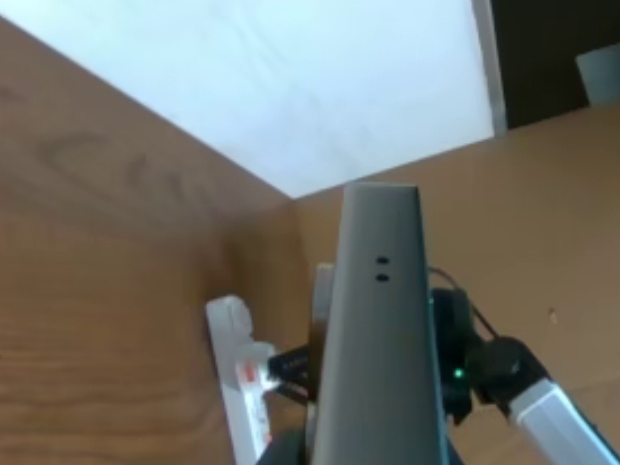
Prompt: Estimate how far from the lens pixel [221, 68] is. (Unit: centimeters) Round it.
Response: Roughly 75 centimeters from the viewpoint.

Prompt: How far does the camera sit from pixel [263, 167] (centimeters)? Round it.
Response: Looks like 107 centimeters.

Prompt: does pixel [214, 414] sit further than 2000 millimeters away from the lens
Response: Nope.

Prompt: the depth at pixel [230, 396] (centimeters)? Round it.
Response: The camera is 77 centimeters from pixel [230, 396].

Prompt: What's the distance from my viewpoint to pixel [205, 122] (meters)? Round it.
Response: The camera is 0.87 meters from pixel [205, 122].

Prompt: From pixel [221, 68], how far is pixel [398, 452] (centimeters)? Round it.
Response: They're about 70 centimeters apart.

